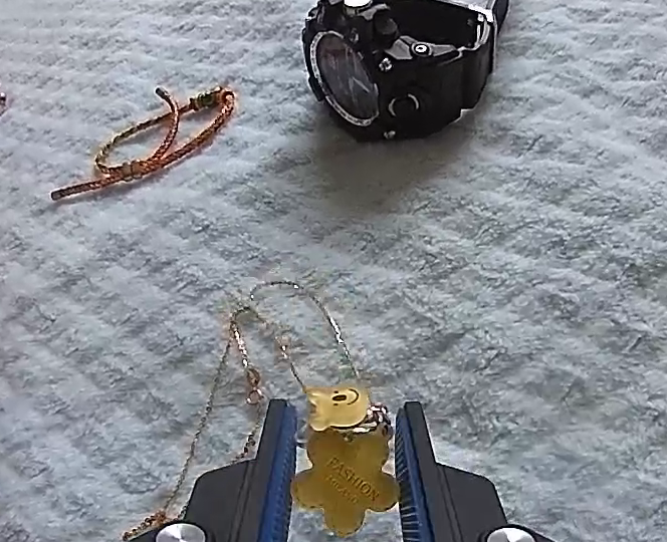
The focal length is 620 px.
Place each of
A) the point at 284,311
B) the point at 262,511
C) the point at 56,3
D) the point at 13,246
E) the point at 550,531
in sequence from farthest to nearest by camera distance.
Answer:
1. the point at 56,3
2. the point at 13,246
3. the point at 284,311
4. the point at 550,531
5. the point at 262,511

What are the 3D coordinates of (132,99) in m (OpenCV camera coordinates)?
(-0.098, -0.084, 0.282)

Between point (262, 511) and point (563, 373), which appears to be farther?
point (563, 373)

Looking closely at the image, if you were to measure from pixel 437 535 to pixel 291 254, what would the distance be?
12.6 cm

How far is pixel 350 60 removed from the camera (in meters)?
0.20

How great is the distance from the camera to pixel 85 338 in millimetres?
193

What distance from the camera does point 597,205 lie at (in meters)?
0.17

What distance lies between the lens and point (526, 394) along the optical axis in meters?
0.14

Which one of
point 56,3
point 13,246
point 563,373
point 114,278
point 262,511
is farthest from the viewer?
point 56,3

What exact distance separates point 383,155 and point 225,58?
11.9cm

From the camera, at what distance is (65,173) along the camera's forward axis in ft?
0.84

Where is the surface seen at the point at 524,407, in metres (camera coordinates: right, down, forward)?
(0.046, 0.033, 0.142)

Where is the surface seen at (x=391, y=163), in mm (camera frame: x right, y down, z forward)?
(19, -37, 207)

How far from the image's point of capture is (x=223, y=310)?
185 mm

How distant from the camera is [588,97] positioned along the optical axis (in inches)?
7.96

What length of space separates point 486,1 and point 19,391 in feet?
0.83

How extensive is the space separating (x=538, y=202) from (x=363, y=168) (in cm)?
6.1

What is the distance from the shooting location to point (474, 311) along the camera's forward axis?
0.535ft

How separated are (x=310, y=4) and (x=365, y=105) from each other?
0.11 metres

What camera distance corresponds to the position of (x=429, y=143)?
8.18 inches

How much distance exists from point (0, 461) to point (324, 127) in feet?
0.54

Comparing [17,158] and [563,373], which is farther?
[17,158]

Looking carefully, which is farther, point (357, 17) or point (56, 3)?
point (56, 3)
